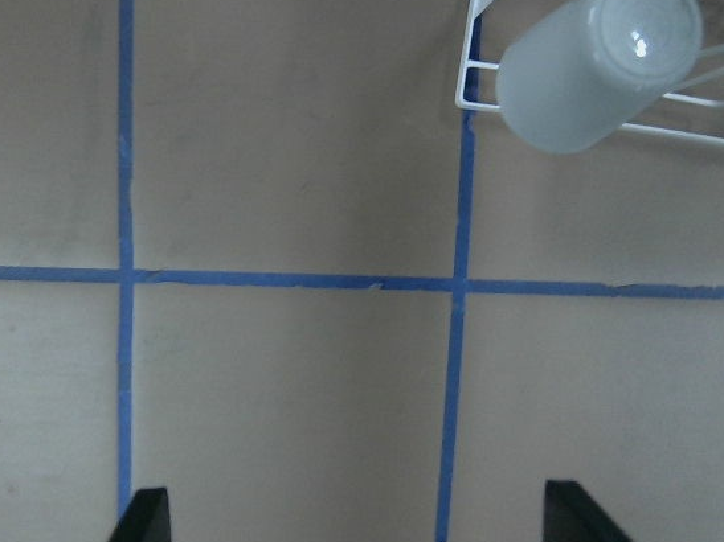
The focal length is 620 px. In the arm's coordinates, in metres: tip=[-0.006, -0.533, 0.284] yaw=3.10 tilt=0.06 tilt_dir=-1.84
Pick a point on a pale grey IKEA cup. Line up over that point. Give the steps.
Pale grey IKEA cup: pixel (617, 48)
Going straight down, the gripper lands at: (320, 334)
Error right in the image ≈ 0.128 m
Error up in the image ≈ 0.148 m
Image right, in the arm's axes = (cos(yaw), sin(yaw)) = (cos(3.10), sin(3.10)) = (-0.999, 0.042)
Image up, in the arm's axes = (-sin(yaw), cos(yaw)) = (-0.042, -0.999)
Move = error right × image right + error up × image up = 0.128 × (-0.999, 0.042) + 0.148 × (-0.042, -0.999) = (-0.134, -0.142) m
New position = tip + move = (-0.006, -0.533) + (-0.134, -0.142) = (-0.140, -0.675) m
Length of the move = √((-0.134)² + (-0.142)²) = 0.195 m
Lined up to begin with (within 0.02 m)? 0.195 ≥ 0.02, so no
